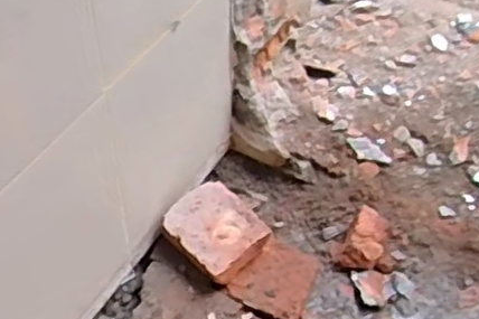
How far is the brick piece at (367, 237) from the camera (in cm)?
103.5
